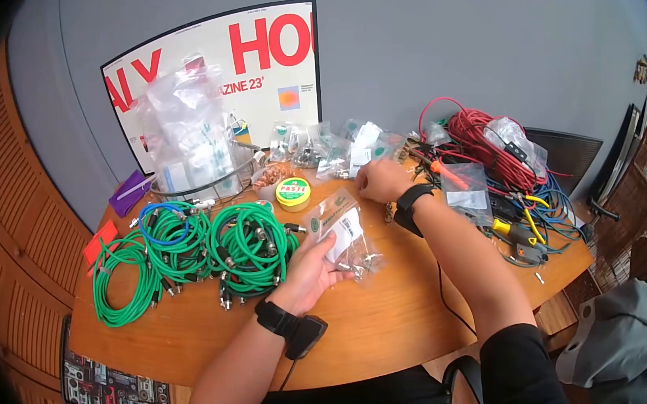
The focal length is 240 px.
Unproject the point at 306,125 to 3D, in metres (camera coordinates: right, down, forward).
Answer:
(-0.048, -0.204, 0.623)

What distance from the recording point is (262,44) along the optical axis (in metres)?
0.461

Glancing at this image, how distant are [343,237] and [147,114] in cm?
52.8

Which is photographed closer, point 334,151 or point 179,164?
point 179,164

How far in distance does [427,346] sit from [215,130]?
2.023 feet

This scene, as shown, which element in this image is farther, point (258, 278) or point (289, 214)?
point (289, 214)

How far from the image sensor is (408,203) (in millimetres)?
364

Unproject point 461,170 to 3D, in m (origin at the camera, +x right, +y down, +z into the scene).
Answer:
(0.338, -0.078, 0.526)

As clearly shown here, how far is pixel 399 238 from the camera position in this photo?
0.451 m

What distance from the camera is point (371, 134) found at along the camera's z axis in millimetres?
631

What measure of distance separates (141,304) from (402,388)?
56.4 cm

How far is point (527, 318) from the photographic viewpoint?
193 mm

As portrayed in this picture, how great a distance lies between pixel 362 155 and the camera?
0.588 metres

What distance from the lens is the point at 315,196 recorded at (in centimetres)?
54.4

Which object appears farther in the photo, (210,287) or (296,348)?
(210,287)

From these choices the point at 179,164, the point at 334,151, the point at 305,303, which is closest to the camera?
the point at 305,303

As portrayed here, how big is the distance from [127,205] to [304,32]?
0.666 meters

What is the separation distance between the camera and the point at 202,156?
0.487 meters

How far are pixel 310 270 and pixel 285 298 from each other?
2.02 inches

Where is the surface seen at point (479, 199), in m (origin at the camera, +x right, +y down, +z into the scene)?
(0.353, -0.005, 0.471)

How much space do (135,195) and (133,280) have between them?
0.247m

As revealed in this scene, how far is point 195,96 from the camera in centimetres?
44.4

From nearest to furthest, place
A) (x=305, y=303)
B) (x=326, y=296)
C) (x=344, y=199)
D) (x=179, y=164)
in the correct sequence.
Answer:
(x=305, y=303) → (x=326, y=296) → (x=344, y=199) → (x=179, y=164)
